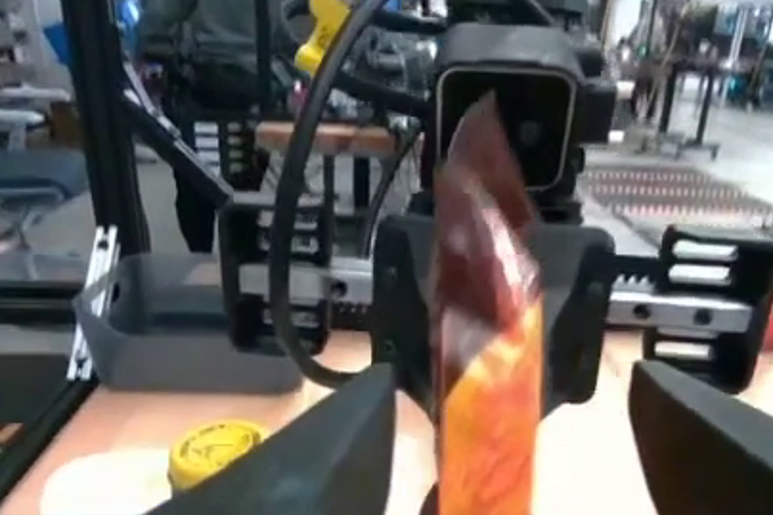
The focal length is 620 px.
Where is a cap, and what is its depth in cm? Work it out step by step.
Position in the image: (224, 439)
Endpoints: (168, 475), (250, 421)
Size in the image = sqrt((250 - 168)^2 + (475 - 421)^2) = 98 px
Real size: about 4.6 cm
Distance = focal length * real size / size in the image = 620 * 4.6 / 98 = 29.1 cm
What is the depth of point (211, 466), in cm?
29.1
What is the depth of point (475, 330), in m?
0.088
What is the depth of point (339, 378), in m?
0.222
